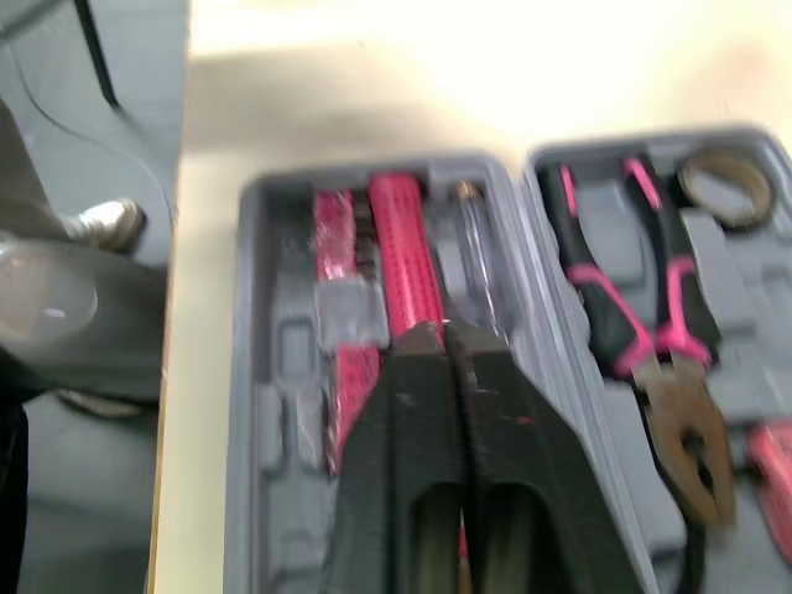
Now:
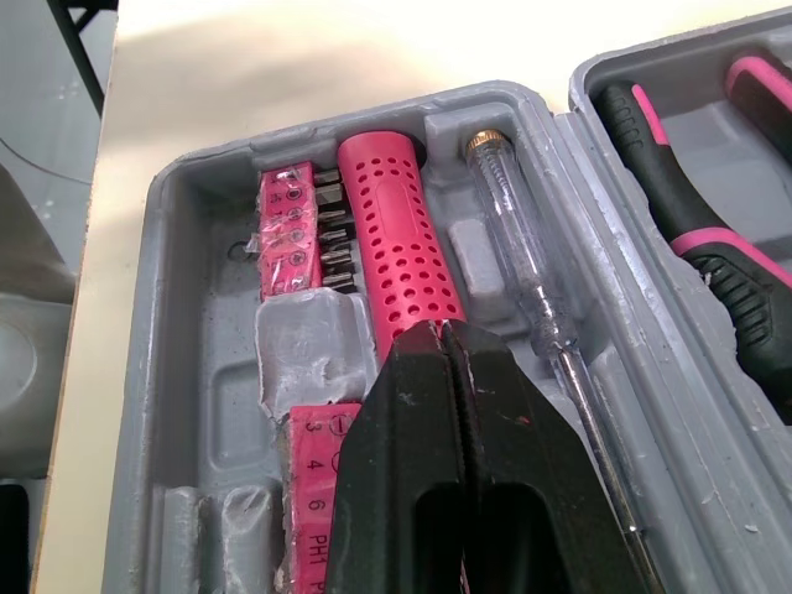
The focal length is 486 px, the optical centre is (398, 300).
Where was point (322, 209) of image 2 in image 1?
[357, 224]
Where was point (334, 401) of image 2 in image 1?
[363, 347]
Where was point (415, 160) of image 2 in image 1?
[420, 200]
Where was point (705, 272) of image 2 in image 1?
[582, 295]
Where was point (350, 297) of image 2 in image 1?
[373, 285]
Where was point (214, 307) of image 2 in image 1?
[279, 278]
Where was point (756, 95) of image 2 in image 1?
[636, 187]
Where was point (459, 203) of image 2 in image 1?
[445, 229]
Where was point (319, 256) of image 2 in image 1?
[355, 256]
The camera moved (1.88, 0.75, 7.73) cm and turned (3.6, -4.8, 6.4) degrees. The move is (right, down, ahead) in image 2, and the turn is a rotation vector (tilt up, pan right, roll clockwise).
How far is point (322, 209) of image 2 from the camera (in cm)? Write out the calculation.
Match in image 1: (357, 224)
Lens distortion: small
With the camera's turn undone = (357, 224) rotated by (-3.6, 4.8, -6.4) degrees = (391, 258)
Shift in x = 391 - 322 = 69 px
Pixels from centre = 391 - 398 = -7 px
Depth = (focal length * move right - pixels from centre * move ahead) / shift = (486 * 1.88 - (-7) * 7.73) / 69 = (913.68 - (-54.11)) / 69 = 967.79 / 69 = 14.0 cm
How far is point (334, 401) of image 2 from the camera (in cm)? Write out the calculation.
Match in image 1: (363, 347)
Lens distortion: small
With the camera's turn undone = (363, 347) rotated by (-3.6, 4.8, -6.4) degrees = (411, 379)
Shift in x = 411 - 334 = 77 px
Pixels from centre = 411 - 398 = 13 px
Depth = (focal length * move right - pixels from centre * move ahead) / shift = (486 * 1.88 - 13 * 7.73) / 77 = (913.68 - 100.49) / 77 = 813.19 / 77 = 10.6 cm
